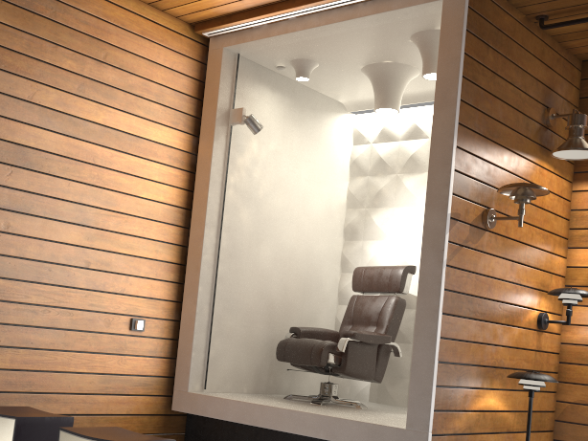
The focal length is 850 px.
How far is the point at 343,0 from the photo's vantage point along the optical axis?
535 cm

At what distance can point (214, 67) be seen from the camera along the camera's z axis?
20.1ft

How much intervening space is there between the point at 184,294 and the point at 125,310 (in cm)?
51

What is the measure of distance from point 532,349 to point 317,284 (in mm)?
1895

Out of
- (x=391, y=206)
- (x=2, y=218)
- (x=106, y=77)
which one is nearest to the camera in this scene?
(x=2, y=218)

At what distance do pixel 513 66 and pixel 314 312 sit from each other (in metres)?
2.53

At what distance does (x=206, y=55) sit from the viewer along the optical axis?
20.5ft

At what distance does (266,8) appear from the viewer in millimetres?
5689

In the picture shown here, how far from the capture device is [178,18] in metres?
6.03

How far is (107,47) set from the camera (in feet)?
18.1

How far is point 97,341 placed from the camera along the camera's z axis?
5.39 m

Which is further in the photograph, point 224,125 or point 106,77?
point 224,125

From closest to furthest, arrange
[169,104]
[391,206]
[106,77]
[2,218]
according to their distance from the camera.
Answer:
[2,218] → [106,77] → [169,104] → [391,206]

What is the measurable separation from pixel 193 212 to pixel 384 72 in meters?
1.69

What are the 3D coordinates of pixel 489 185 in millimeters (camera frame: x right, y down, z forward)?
(1159, -205, 5200)

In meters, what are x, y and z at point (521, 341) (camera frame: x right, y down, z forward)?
(1.45, 0.78, 5.53)

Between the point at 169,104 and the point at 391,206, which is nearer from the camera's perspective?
the point at 169,104

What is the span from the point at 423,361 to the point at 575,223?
6.65ft

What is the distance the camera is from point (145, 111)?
227 inches

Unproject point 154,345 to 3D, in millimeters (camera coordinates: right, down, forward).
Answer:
(-964, 867, 5778)

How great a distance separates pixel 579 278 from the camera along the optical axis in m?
6.03

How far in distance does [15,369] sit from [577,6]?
13.2 ft

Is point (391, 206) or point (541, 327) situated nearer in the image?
point (541, 327)
